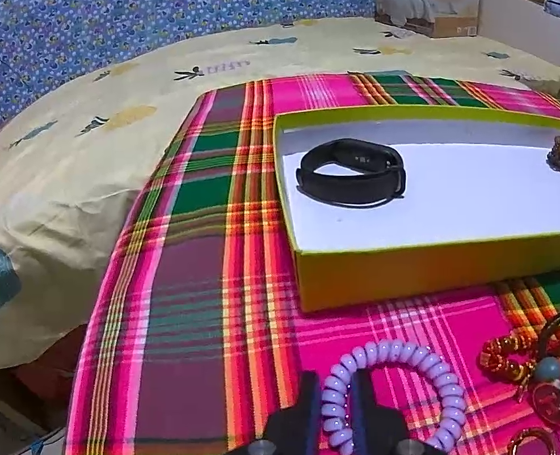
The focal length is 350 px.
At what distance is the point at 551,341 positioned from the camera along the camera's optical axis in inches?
4.21

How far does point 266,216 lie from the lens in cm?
20.3

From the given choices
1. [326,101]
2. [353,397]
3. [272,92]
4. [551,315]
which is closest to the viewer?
[353,397]

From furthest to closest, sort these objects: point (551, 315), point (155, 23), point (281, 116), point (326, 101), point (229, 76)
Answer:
point (155, 23)
point (229, 76)
point (326, 101)
point (281, 116)
point (551, 315)

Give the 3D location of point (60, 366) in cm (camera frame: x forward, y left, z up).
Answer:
(55.3, 44.8, -24.5)

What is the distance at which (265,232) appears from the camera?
19.1 cm

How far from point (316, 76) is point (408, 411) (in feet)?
1.32

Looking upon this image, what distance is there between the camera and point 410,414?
10.5 centimetres

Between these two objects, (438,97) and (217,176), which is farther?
(438,97)

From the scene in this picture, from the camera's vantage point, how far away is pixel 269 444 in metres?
0.07

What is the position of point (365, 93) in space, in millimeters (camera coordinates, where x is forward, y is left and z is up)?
(360, -88, 152)

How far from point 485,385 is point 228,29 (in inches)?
58.21

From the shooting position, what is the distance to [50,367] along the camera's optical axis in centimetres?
53.6

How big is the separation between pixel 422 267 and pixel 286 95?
293 mm

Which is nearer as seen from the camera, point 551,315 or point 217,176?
point 551,315

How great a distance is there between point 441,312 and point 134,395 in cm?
13.6

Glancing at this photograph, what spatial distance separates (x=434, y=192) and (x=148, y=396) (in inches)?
7.64

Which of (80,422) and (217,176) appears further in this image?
(217,176)

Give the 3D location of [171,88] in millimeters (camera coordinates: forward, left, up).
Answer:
(747, 259, 331)

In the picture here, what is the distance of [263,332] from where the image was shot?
141 mm

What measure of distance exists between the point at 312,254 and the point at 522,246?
9.3cm

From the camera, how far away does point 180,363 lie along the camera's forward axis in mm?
133

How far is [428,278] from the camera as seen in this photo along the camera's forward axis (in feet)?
0.45
